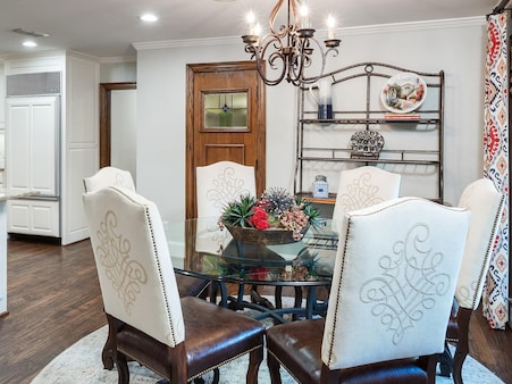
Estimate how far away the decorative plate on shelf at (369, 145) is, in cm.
393.4
